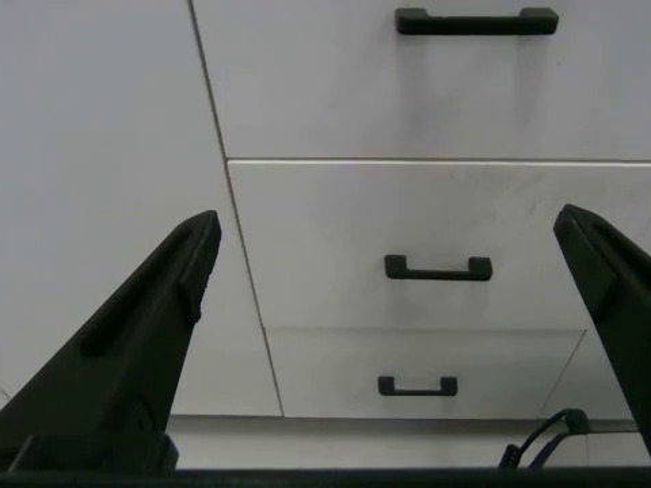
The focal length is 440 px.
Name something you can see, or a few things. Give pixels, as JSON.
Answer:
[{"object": "thin dark cable", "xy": [536, 430]}]

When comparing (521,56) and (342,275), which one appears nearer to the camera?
(521,56)

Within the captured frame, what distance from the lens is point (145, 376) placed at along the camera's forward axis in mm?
84

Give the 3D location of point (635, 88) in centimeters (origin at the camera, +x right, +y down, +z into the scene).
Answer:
(22.5, -11.3, 30.4)

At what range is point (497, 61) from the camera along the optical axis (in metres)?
0.30

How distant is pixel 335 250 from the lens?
0.41 m

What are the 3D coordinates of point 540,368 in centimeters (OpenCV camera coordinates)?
(26.2, 15.1, 51.7)

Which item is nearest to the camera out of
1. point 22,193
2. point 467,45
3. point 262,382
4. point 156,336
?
point 156,336

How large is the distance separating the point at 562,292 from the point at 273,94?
339 mm

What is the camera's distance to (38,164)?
0.38 m

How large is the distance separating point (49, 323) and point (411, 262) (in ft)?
1.31

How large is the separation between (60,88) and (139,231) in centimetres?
13.0

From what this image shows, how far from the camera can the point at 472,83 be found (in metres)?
0.31

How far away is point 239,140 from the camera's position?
0.35 metres

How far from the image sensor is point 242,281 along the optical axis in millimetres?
448

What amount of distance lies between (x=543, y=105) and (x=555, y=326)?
262 millimetres

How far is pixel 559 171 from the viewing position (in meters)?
0.35

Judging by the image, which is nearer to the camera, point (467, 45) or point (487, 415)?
point (467, 45)
